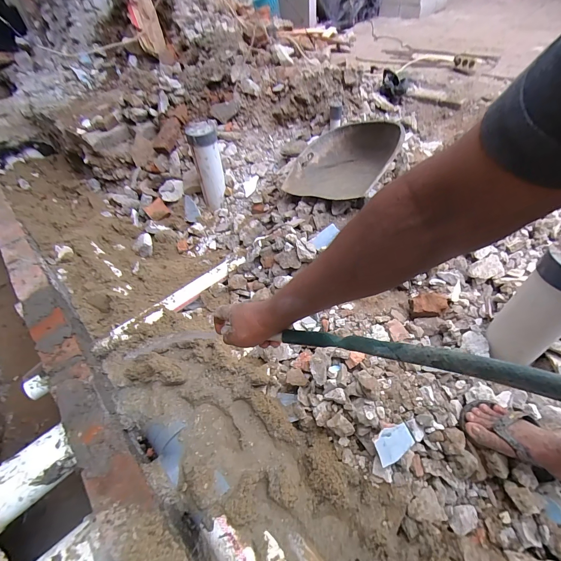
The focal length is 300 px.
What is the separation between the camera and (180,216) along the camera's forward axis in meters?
1.418

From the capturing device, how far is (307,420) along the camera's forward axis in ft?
2.305

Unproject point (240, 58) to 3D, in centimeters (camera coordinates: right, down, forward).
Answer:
(-20.4, -112.7, 151.8)

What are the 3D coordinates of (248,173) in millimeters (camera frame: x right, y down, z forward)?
(-156, -517, 1443)

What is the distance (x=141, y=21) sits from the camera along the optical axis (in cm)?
192.5

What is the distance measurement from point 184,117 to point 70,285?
3.276 feet

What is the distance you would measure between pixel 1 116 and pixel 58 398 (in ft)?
7.437

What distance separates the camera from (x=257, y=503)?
0.606 metres

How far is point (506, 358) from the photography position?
2.336ft

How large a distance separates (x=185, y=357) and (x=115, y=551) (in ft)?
1.395

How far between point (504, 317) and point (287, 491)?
2.017ft

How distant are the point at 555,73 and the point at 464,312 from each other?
0.740 metres

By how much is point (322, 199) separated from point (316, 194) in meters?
0.037

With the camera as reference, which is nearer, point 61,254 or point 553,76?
point 553,76

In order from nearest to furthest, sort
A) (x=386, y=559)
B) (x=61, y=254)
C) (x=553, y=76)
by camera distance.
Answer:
(x=553, y=76) → (x=386, y=559) → (x=61, y=254)

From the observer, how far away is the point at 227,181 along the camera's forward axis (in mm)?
1392

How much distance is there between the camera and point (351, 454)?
640 mm

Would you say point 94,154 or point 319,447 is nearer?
point 319,447

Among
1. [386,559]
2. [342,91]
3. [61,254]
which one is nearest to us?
[386,559]

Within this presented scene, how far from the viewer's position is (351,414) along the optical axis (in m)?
0.662

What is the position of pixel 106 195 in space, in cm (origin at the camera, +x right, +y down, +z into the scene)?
(-95.9, -46.8, 164.4)

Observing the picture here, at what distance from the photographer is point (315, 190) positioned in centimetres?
110.2

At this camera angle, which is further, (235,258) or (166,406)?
(235,258)
